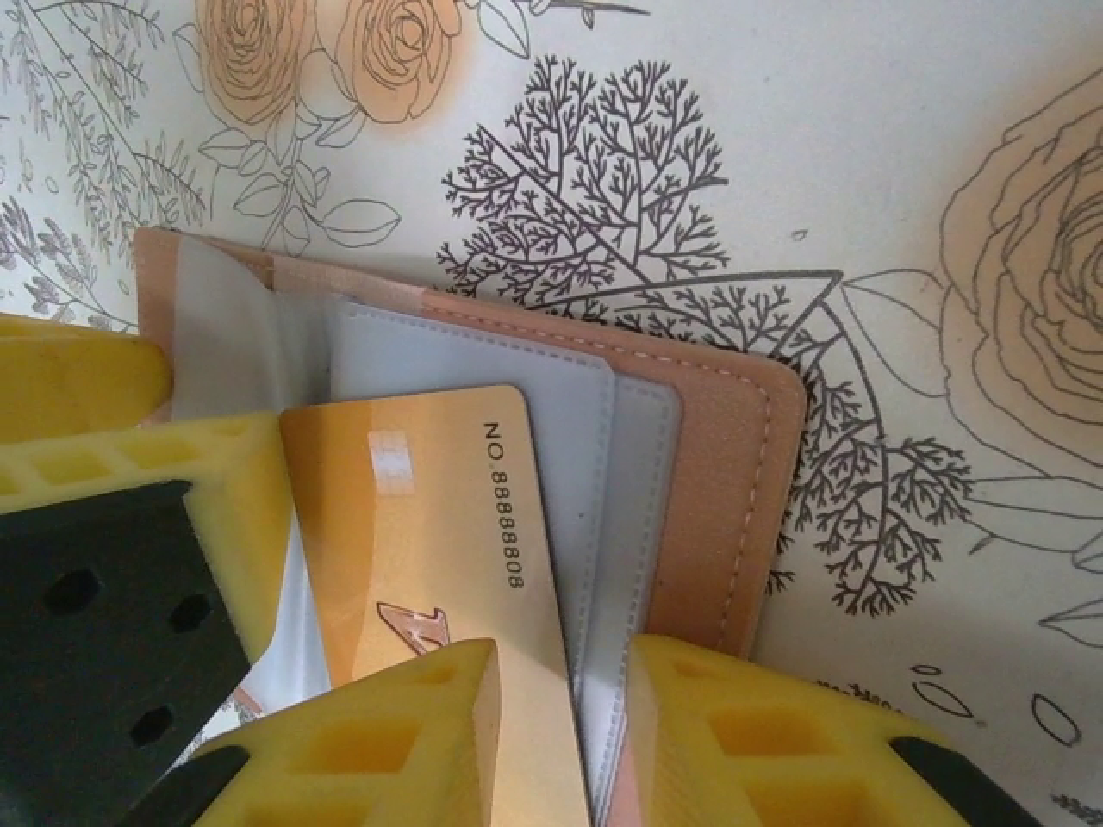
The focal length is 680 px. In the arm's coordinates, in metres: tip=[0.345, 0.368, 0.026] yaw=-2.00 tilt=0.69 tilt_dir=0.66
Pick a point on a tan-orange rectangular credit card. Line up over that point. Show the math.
Tan-orange rectangular credit card: at (416, 490)
Spot straight below the gripper: (595, 647)
Offset right in the picture ≈ -0.031 m
Offset up in the picture ≈ 0.021 m
Picture right, in the arm's axes = (cos(yaw), sin(yaw)) = (cos(-2.00), sin(-2.00)) = (-0.416, -0.909)
Picture up, in the arm's axes = (-sin(yaw), cos(yaw)) = (0.909, -0.416)
Move = offset right × picture right + offset up × picture up = -0.031 × (-0.416, -0.909) + 0.021 × (0.909, -0.416) = (0.032, 0.019) m
Goal = tip + move = (0.345, 0.368) + (0.032, 0.019) = (0.377, 0.387) m
Length of the move = √(0.032² + 0.019²) = 0.037 m
Lined up to begin with (within 0.02 m)? 0.037 ≥ 0.02, so no
